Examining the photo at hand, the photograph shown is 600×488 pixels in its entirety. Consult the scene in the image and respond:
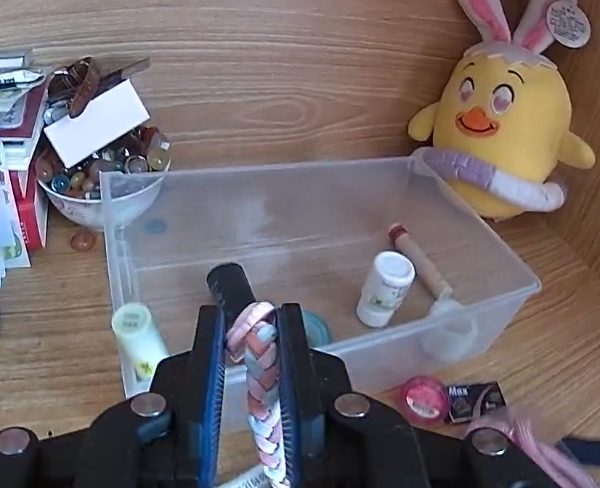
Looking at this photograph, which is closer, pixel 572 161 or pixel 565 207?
pixel 572 161

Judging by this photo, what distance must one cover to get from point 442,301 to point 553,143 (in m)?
0.204

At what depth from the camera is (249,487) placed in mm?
201

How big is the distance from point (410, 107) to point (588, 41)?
8.95 inches

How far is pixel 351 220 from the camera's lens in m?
0.384

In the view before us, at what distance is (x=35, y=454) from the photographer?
0.211 ft

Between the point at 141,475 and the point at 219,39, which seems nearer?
the point at 141,475

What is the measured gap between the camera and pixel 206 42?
34.9cm

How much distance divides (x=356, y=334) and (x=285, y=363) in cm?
22.1

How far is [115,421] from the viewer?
2.84 inches

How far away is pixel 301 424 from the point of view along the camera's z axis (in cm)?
7.6

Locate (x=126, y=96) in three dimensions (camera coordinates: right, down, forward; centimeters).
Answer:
(-12.1, -10.3, 28.4)

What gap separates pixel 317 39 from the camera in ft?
1.275

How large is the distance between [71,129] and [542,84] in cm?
41.0

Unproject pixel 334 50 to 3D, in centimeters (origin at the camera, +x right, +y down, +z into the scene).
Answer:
(3.6, -18.5, 40.3)

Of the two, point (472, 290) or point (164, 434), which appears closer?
point (164, 434)

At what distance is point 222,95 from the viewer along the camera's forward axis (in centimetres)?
38.8
